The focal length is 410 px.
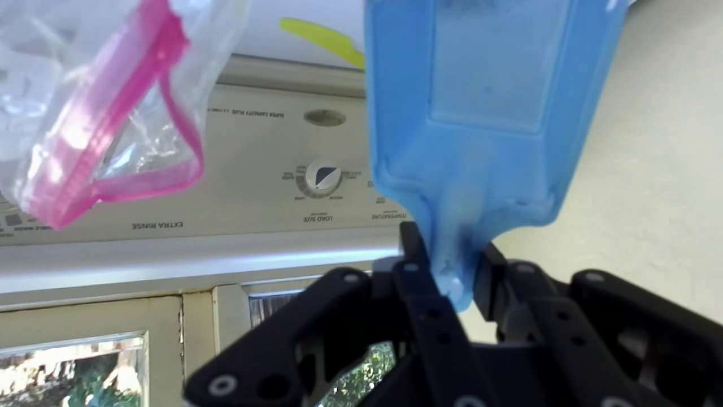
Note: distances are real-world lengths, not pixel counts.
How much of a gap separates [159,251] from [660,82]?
0.497 meters

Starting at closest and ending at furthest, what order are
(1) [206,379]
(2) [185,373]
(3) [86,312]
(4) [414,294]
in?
(1) [206,379]
(4) [414,294]
(3) [86,312]
(2) [185,373]

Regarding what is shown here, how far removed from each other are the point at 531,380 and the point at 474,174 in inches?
3.44

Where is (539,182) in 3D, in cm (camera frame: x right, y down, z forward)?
(6.4, -0.8, 15.3)

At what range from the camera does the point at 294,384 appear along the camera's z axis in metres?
0.084

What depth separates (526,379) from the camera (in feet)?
0.279

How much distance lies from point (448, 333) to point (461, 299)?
0.073m

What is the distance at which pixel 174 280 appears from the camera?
0.505 meters

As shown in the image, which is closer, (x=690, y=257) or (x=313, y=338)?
(x=313, y=338)

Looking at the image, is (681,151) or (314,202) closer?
(681,151)

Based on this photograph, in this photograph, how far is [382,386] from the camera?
8.4 centimetres

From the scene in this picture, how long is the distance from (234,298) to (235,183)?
0.304 metres

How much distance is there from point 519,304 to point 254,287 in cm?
62.4

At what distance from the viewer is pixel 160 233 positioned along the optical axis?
1.342 ft

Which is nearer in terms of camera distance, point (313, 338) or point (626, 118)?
point (313, 338)

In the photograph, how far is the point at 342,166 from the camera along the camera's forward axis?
478 mm

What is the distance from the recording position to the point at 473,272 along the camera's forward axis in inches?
5.92

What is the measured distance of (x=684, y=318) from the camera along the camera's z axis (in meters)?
0.102

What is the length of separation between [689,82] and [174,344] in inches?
28.07

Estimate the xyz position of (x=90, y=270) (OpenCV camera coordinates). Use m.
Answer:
(-0.254, 0.061, 0.385)

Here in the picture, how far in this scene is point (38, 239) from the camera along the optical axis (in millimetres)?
368

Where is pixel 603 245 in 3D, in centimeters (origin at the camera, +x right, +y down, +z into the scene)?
(25.6, 4.3, 44.5)

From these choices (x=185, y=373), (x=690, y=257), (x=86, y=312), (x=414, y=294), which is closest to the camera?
(x=414, y=294)
